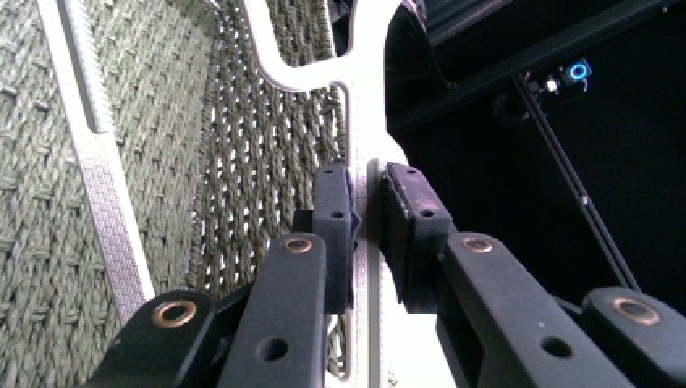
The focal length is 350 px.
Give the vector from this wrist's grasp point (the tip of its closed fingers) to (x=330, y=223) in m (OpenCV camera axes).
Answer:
(-0.013, 0.005, -0.031)

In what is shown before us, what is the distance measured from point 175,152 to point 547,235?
1.313m

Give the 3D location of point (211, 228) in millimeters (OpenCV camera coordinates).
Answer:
(-80, 21, 214)

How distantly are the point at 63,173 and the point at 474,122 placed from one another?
57.74 inches

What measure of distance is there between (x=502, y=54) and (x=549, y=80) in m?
0.206

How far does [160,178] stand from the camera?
211mm

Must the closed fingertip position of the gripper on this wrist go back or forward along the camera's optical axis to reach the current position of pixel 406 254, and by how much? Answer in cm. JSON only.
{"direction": "back", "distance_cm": 2.9}

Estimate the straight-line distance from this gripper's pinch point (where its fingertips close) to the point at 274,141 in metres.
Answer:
0.118

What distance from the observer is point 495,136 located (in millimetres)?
1391

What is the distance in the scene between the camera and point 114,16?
0.223 m

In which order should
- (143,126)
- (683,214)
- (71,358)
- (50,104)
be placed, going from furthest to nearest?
1. (683,214)
2. (143,126)
3. (50,104)
4. (71,358)

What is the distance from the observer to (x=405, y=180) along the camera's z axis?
0.096 meters

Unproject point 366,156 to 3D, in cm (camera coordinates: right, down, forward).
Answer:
(0.7, -1.2, 10.6)

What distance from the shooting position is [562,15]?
1.287 meters

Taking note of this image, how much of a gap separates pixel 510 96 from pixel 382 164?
4.881 feet

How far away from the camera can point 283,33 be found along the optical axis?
0.826 ft

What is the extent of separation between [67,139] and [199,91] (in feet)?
0.372

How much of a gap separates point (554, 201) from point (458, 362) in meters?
1.389

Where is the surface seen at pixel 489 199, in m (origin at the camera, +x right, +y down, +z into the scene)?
(0.563, 0.021, 1.350)

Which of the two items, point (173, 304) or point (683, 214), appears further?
point (683, 214)

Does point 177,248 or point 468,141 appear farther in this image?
point 468,141

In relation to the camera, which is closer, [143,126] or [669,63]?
[143,126]

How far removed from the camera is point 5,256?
138 mm

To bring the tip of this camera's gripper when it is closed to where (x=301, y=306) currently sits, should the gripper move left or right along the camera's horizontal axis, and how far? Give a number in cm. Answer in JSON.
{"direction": "left", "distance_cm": 1.7}

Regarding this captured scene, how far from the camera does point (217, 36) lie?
0.308 m

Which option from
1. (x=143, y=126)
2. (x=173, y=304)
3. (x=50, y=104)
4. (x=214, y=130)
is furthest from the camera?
(x=214, y=130)

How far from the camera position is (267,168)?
0.206 meters
